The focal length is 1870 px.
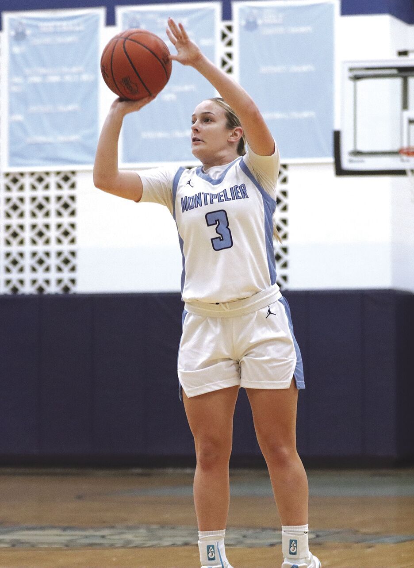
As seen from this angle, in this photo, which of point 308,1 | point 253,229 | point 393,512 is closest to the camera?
point 253,229

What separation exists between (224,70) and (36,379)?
10.9ft

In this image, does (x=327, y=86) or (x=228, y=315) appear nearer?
(x=228, y=315)

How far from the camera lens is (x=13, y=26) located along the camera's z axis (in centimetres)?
1794

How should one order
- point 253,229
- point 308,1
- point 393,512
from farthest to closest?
point 308,1 > point 393,512 > point 253,229

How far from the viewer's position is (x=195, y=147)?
6957 millimetres

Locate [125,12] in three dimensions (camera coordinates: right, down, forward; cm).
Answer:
(-77, -256, 1762)

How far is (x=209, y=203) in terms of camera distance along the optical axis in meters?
6.70

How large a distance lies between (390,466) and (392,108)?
10.7 feet

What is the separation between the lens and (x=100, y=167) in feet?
22.1

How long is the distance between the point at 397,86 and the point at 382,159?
4.37 ft

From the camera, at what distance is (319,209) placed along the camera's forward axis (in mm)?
17141

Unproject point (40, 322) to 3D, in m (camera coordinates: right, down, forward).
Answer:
(-1.54, 0.35, 17.17)

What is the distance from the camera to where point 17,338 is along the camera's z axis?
17172 mm

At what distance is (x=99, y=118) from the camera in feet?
57.7

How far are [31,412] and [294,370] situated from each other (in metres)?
10.6

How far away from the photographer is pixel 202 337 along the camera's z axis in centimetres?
674

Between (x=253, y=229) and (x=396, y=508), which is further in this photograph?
(x=396, y=508)

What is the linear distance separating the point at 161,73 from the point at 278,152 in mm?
521

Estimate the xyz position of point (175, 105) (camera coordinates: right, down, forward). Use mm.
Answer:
(-291, -1667, 17437)

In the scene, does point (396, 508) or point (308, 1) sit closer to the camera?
point (396, 508)

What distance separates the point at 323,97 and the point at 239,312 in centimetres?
1040

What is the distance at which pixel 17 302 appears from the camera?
1720cm
